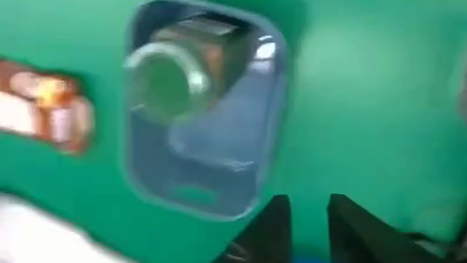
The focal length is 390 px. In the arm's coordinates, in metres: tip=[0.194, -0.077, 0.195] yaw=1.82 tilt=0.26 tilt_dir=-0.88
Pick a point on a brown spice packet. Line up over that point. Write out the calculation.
Brown spice packet: at (27, 102)
Where the gripper would land: (357, 53)
Offset right in the picture ≈ -0.284 m
Offset up in the picture ≈ -0.051 m
Picture right, in the arm's axes = (cos(yaw), sin(yaw)) = (cos(1.82), sin(1.82)) = (-0.247, 0.969)
Picture up, in the arm's axes = (-sin(yaw), cos(yaw)) = (-0.969, -0.247)
Move = offset right · picture right + offset up · picture up = -0.284 · (-0.247, 0.969) + (-0.051) · (-0.969, -0.247) = (0.120, -0.263) m
New position = tip + move = (0.194, -0.077) + (0.120, -0.263) = (0.314, -0.340) m
Length of the move = √(0.120² + (-0.263)²) = 0.289 m
Lined up before the move (within 0.02 m)? 0.289 ≥ 0.02, so no
